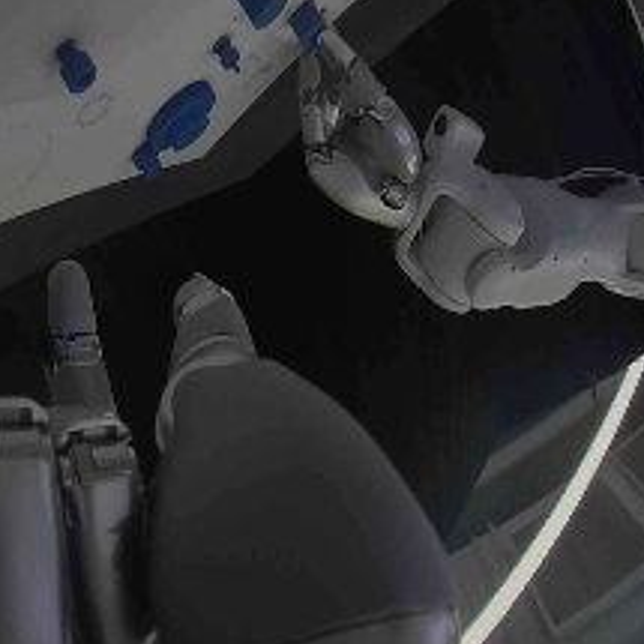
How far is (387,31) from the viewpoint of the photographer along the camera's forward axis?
21.65 inches

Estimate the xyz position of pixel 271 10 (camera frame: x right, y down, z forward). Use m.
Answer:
(-0.013, -0.096, 0.142)

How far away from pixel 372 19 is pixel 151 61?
0.359 metres

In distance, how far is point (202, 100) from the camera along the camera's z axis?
0.904 feet

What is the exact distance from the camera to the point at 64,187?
0.761 feet

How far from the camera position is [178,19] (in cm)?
17.1

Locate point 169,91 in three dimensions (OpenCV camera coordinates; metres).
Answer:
(-0.094, -0.127, 0.244)

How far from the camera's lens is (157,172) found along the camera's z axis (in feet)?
0.994

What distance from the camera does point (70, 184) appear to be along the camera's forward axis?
23.7 cm

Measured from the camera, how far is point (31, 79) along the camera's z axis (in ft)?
0.376

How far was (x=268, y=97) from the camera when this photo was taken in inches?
17.20

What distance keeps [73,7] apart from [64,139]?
103 millimetres

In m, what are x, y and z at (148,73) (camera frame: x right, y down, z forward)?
(-0.089, -0.116, 0.199)

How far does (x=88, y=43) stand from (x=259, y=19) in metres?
0.067

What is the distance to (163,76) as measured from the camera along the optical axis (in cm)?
21.9
